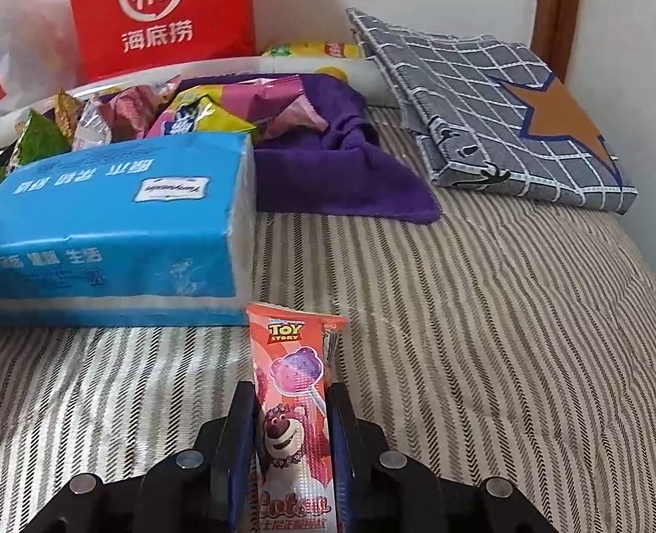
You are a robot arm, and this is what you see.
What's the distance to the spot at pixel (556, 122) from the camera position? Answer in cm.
30.6
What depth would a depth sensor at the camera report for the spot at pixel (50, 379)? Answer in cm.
11.4
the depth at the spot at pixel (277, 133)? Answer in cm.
26.4
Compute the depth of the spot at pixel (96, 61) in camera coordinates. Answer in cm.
32.9
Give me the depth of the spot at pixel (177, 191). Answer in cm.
11.7
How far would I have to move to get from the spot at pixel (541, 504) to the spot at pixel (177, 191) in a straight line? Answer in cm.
18.6
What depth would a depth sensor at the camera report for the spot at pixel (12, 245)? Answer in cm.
9.6
